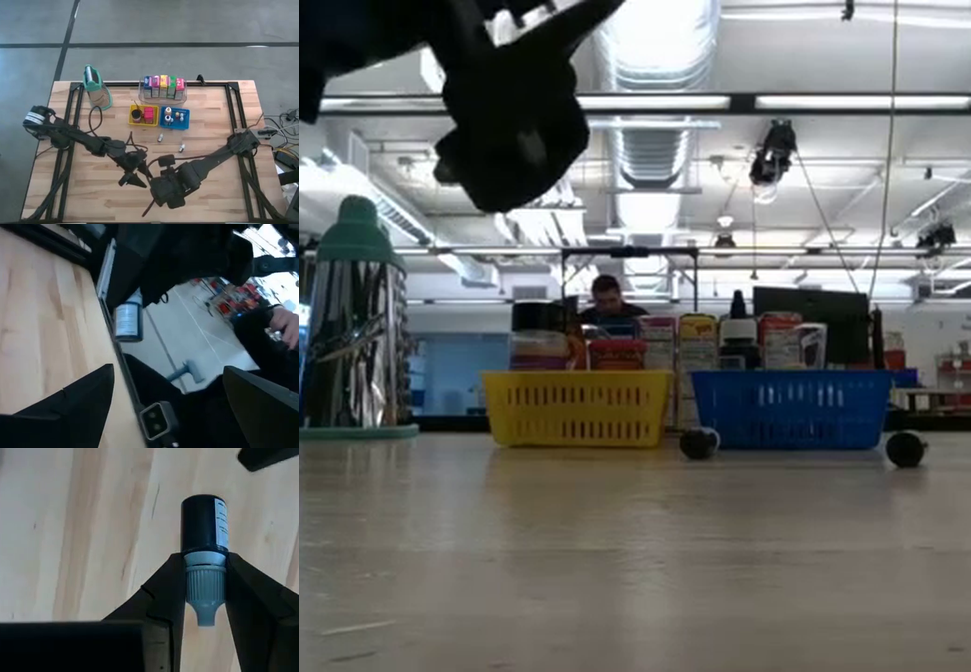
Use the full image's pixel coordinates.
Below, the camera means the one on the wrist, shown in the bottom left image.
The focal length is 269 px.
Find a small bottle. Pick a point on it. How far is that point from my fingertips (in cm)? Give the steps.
Where the fingertips would meet: at (209, 569), depth ≈ 10.9 cm
Small bottle: at (204, 524), depth ≈ 9.9 cm
Forward = object depth − fingertip depth = 9.9 − 10.9 = -1.0 cm
Right of the fingertips ≈ -0.3 cm
Down from the fingertips ≈ -1.8 cm
Total distance = √(forward² + right² + down²) = √((-1.0)² + (-0.3)² + (-1.8)²) = 2.1 cm
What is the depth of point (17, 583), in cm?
25.8
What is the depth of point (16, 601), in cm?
26.0
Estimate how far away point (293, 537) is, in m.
0.307
